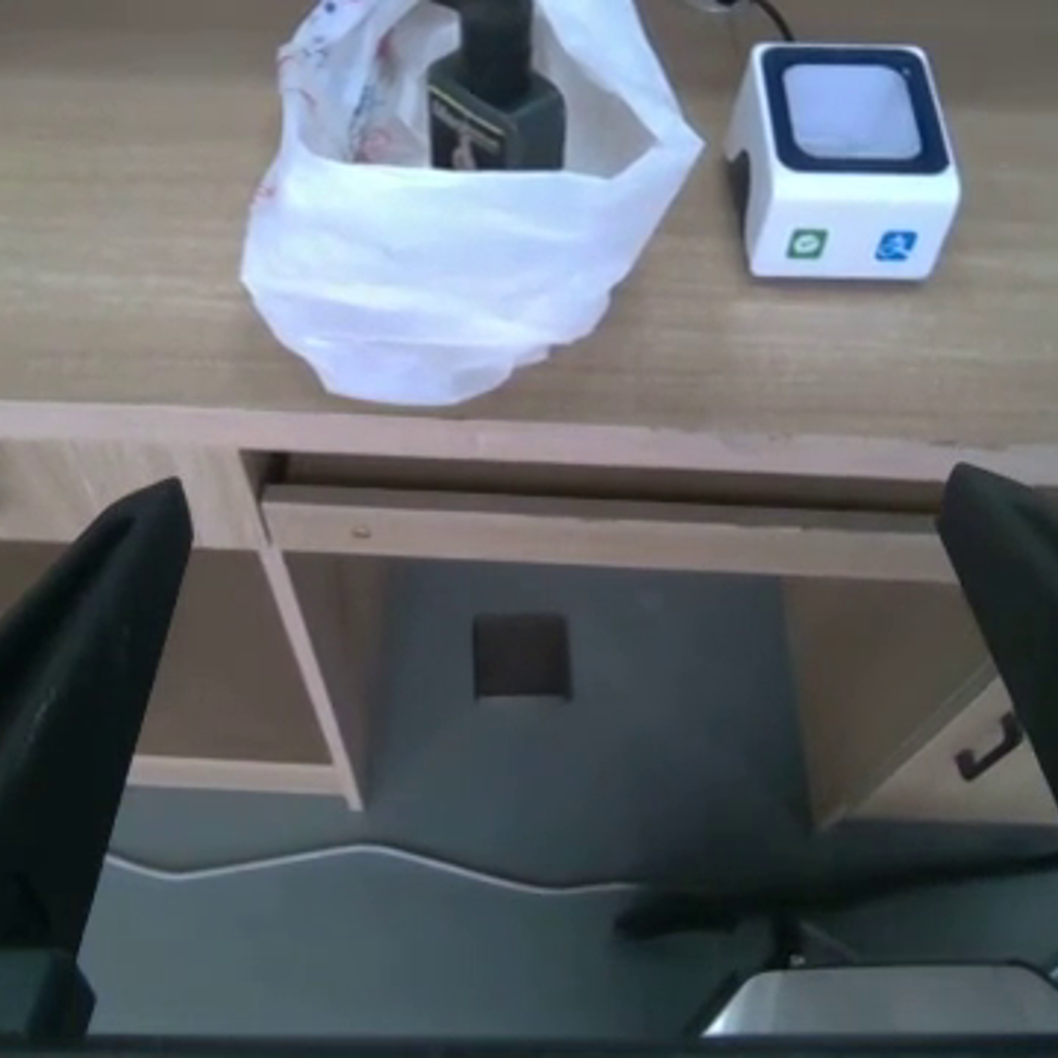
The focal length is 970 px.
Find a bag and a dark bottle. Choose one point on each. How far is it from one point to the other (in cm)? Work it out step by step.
Bag: at (427, 268), depth: about 38.6 cm
Dark bottle: at (501, 113), depth: about 41.1 cm
Difference in the image plane: about 8.0 cm
Depth difference = 41.1 - 38.6 = 2.5 cm
Distance = sqrt(difference in the image plane^2 + depth difference^2) = sqrt(8.0^2 + 2.5^2) = 8.4 cm
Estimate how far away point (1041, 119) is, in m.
0.582
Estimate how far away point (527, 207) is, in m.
0.366
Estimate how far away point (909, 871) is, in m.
1.038
